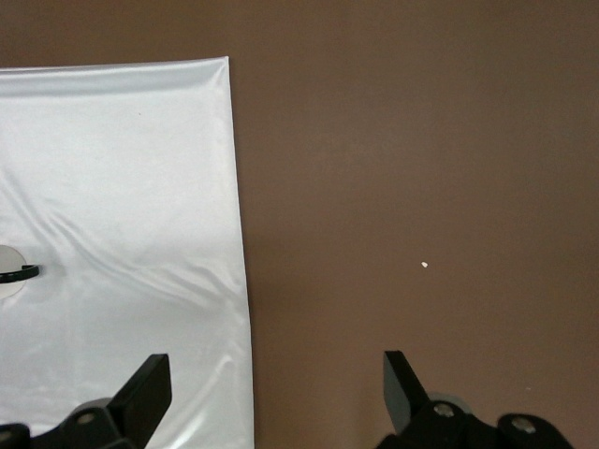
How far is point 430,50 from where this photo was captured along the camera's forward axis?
22.42 inches

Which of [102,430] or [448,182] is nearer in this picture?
[102,430]

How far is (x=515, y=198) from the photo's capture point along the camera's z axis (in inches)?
23.43

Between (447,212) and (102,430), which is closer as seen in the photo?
(102,430)

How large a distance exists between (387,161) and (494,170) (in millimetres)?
179

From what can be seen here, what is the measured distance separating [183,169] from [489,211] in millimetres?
507

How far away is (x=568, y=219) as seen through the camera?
23.61 inches

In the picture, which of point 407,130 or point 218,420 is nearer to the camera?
point 407,130

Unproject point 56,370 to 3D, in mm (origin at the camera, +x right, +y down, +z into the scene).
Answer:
(-421, 249, 616)

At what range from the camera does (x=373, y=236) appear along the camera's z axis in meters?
0.60

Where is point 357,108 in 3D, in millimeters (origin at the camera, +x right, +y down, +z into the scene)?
(90, -189, 578)

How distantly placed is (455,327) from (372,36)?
49.9 centimetres

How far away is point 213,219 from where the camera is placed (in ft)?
1.95

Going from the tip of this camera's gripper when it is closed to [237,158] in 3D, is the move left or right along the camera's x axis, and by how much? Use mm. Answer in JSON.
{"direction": "left", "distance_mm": 93}

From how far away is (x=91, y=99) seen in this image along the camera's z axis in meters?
0.57

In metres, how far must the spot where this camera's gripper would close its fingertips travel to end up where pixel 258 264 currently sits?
0.44

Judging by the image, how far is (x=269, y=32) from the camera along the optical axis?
1.852 feet

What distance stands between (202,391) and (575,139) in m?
0.75

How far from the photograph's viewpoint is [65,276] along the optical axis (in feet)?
1.97

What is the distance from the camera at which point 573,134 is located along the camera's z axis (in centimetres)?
58.5

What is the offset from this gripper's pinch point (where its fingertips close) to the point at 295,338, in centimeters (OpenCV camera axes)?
(0.0, 13.1, 45.3)

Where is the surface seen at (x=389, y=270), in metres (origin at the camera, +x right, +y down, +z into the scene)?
(0.147, 0.075, 0.606)

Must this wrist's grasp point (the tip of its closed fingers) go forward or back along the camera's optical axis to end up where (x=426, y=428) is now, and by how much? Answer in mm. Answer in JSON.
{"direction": "back", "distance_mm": 67}

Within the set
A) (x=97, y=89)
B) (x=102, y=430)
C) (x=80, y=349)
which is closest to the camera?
(x=102, y=430)

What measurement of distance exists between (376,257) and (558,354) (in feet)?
1.20

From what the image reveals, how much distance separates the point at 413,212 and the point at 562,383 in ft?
1.34

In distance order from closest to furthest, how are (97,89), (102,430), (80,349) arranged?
(102,430)
(97,89)
(80,349)
